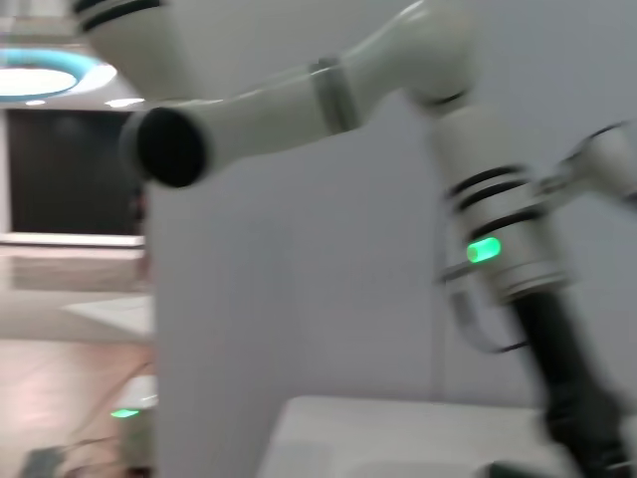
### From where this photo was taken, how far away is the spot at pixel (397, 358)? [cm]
79.4

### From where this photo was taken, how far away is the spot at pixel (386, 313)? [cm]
78.7

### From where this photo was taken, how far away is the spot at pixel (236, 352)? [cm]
81.2

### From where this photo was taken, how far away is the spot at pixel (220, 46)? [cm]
75.9

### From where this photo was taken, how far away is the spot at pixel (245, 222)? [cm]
78.4

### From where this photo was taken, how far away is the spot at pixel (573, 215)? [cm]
74.2

